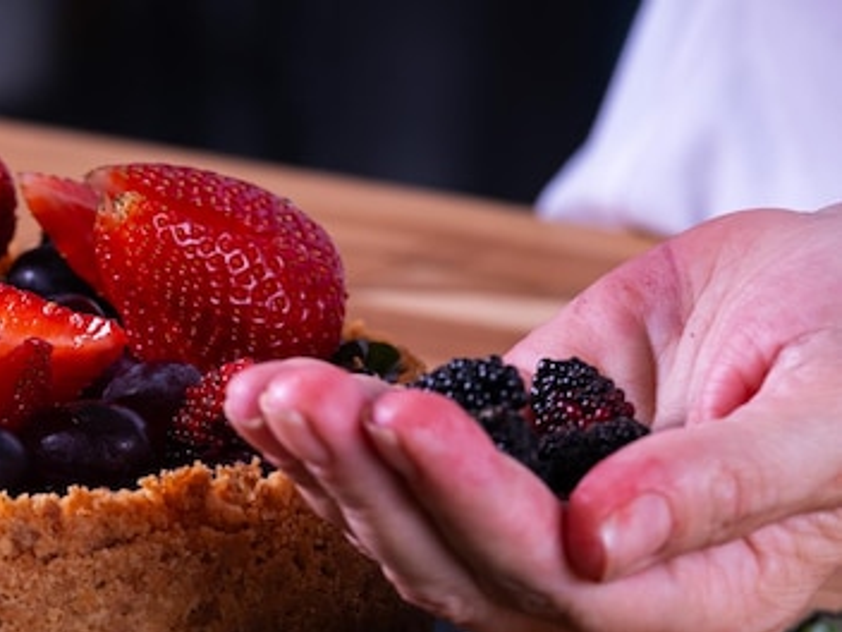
The halved strawberry @ (197,262) has a width of 31 mm.
In camera coordinates, the halved strawberry @ (197,262) has a depth of 581 mm.
In real life, the halved strawberry @ (197,262) is about 54 mm long.
